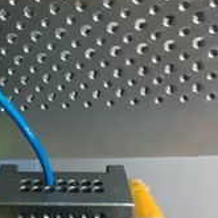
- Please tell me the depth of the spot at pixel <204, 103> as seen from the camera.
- About 13.3 in from the camera.
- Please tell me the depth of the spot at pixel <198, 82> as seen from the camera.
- About 12.8 in from the camera.
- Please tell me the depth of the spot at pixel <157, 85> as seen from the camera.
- About 13.0 in from the camera.
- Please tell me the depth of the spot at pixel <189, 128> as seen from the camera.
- About 14.1 in from the camera.
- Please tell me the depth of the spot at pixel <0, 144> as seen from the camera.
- About 15.4 in from the camera.
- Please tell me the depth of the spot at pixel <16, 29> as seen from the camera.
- About 12.1 in from the camera.
